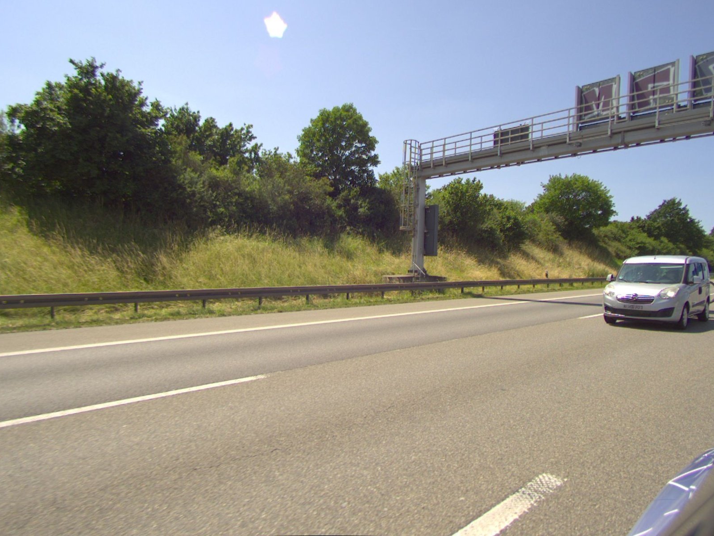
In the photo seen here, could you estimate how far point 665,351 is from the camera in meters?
8.13

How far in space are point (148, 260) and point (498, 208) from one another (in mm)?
32505

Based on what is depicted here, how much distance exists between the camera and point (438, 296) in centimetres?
2017

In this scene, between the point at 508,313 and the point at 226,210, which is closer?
the point at 508,313

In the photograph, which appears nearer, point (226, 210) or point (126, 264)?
point (126, 264)

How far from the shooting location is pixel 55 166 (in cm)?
1800

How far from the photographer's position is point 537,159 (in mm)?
20443

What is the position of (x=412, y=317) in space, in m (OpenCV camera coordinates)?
(1.54, 1.35, 12.65)

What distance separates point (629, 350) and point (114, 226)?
18.8 metres

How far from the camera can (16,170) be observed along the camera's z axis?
1724 cm

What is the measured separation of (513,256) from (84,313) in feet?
110

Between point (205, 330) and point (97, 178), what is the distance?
42.7ft

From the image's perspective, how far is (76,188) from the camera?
19878mm

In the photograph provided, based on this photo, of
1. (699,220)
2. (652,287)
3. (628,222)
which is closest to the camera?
(652,287)

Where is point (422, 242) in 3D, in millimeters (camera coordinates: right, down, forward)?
(3519, -1356, 24454)

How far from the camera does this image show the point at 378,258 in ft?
85.9

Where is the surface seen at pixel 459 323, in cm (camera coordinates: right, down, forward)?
(259, 137, 1151)

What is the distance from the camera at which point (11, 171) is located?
17.1 meters

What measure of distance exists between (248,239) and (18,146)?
34.8ft

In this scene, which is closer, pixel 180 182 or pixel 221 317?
pixel 221 317

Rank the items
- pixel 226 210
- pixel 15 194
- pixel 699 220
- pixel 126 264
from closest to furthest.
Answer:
1. pixel 126 264
2. pixel 15 194
3. pixel 226 210
4. pixel 699 220

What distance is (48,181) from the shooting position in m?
20.4

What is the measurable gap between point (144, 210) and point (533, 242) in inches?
1445
